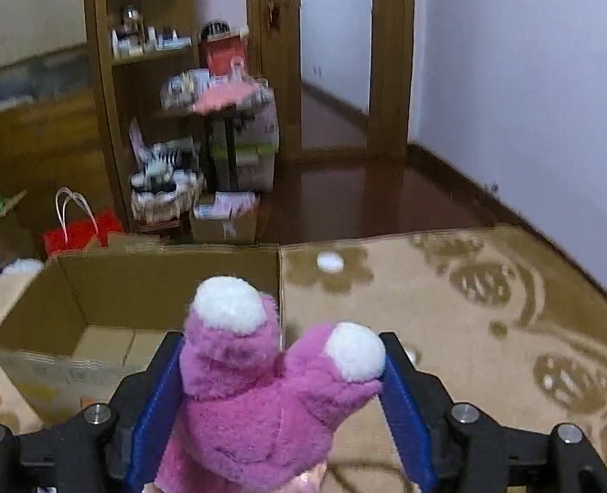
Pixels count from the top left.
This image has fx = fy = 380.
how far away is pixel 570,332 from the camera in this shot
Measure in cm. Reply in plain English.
The camera sees pixel 570,332 at a depth of 38.0 centimeters.
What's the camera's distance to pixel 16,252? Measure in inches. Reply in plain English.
The camera sees pixel 16,252 at a depth of 41.2 inches.
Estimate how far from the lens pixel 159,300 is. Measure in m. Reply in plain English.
In camera coordinates, pixel 159,300 has a depth of 0.370 meters.
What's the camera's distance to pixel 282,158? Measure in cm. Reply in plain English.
In this image, the depth of pixel 282,158 is roughly 207.0 centimeters.
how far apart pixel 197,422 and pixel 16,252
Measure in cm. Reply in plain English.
The 3D distance between pixel 197,422 and pixel 16,252 comes to 136.4 centimeters.
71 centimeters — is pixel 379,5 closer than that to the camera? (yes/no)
No
